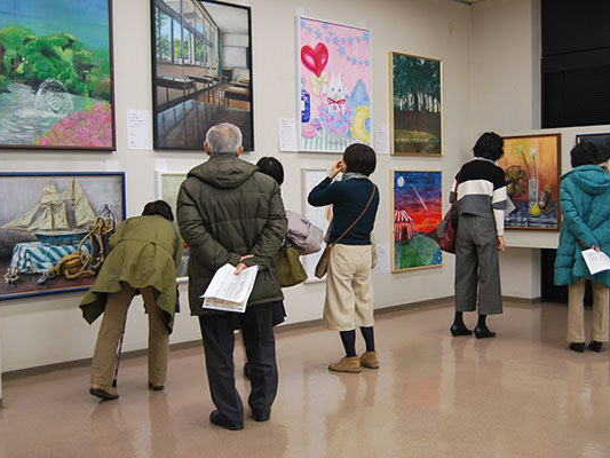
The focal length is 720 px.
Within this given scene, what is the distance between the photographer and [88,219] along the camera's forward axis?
5.73m

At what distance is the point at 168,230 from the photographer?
192 inches

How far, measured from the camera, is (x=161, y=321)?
15.9ft

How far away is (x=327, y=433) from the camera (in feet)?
13.5

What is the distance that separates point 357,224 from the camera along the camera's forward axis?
17.2 ft

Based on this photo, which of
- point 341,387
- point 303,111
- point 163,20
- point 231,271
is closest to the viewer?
point 231,271

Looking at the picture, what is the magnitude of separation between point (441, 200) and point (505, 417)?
480 cm

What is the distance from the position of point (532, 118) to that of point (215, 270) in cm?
595

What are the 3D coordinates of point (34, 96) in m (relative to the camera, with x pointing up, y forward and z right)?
(1.00, 5.43, -2.04)

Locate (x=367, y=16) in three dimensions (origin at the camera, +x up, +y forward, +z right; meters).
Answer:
(2.39, 8.04, 0.71)

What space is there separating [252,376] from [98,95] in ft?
9.15

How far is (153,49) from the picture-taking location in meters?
6.10

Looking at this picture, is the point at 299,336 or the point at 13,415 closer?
the point at 13,415

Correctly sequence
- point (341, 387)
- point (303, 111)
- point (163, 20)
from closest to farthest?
point (341, 387) < point (163, 20) < point (303, 111)

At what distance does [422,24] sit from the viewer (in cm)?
871

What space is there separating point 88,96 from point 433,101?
14.8 feet

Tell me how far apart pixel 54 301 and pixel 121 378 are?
83 cm

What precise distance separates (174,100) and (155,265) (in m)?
2.06

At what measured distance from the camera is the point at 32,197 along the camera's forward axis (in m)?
5.45

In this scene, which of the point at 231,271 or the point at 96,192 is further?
the point at 96,192

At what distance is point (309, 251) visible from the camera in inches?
202

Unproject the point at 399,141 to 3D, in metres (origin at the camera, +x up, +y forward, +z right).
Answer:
(1.02, 8.34, 1.11)

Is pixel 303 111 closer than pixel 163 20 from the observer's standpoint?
No
